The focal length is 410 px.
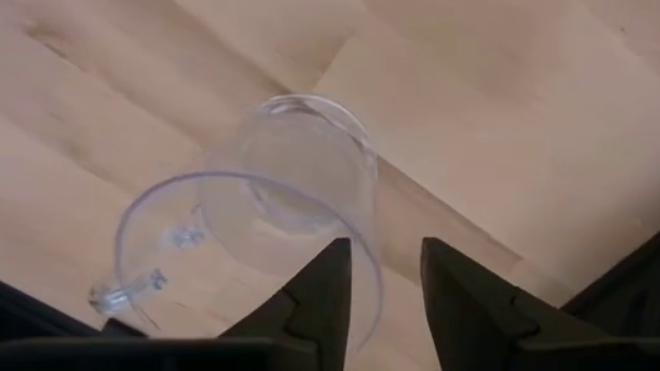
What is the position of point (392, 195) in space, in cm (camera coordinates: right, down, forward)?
(2.9, 0.5, 18.9)

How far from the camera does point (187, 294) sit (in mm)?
234

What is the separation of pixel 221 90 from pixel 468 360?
0.147 m

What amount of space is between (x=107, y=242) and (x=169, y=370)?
216 mm

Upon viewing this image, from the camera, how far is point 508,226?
0.188 metres

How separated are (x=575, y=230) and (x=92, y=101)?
23.0 cm

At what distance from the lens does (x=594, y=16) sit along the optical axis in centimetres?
14.5

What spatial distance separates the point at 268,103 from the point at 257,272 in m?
0.094

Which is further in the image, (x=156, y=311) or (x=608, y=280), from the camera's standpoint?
(x=156, y=311)

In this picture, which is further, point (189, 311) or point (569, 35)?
point (189, 311)

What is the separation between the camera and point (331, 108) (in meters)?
0.175

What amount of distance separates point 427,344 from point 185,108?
0.177 metres

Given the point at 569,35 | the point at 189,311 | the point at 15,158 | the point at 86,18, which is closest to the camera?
the point at 569,35

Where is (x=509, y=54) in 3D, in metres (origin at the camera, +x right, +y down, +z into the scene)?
(0.071, -0.052, 0.155)

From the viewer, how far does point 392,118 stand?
0.173 m

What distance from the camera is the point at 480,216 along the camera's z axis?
0.188m

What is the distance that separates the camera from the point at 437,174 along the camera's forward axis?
182mm

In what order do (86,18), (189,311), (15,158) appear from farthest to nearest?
(189,311), (15,158), (86,18)

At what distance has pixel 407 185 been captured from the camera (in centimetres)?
18.6

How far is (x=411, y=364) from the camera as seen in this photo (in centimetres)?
23.6

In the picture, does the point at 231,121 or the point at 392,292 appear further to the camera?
the point at 392,292

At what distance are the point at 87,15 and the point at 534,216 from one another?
21.2 cm

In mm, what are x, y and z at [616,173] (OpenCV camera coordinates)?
(126, -6, 170)
